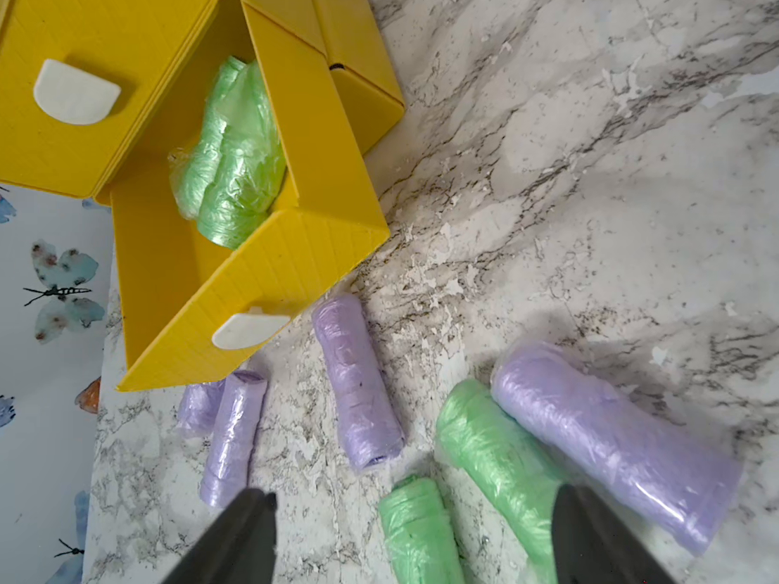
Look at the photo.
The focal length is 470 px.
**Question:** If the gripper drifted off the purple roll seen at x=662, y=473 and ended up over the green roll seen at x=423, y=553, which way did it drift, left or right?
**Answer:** Left

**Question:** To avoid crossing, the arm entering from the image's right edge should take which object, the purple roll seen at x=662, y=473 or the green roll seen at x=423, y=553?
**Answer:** The purple roll

